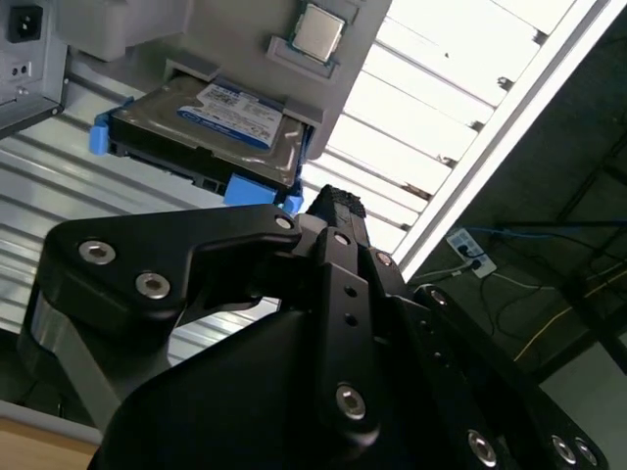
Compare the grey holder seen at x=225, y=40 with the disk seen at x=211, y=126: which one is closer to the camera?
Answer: Should be the disk.
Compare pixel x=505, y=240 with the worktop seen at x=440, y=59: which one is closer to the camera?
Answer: Should be the worktop seen at x=440, y=59.
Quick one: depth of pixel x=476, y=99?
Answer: 33.7 cm.
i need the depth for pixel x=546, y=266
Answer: About 140.5 cm from the camera.
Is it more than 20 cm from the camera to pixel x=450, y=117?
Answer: Yes.
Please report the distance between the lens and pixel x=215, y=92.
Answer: About 28.8 cm from the camera.
